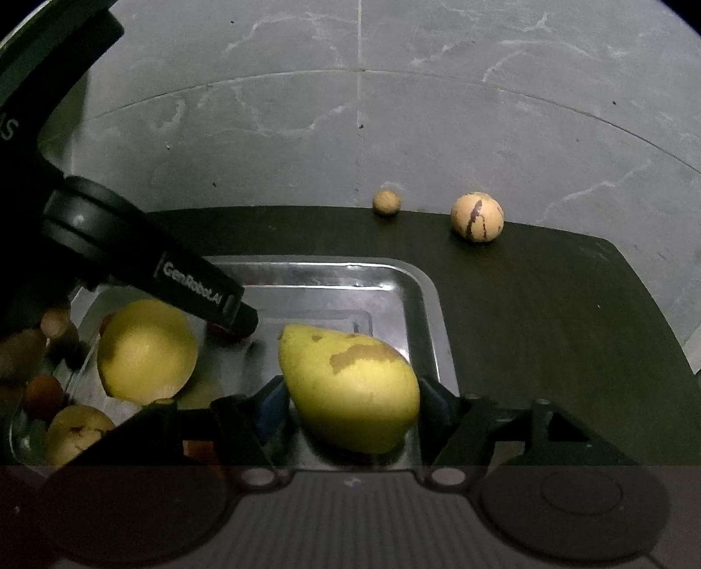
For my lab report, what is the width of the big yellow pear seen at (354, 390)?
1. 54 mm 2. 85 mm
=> 1.
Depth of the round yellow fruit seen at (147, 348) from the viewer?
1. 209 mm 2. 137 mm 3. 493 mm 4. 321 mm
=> 2.
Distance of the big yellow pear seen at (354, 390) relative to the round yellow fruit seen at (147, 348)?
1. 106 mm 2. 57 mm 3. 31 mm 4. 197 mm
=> 1.
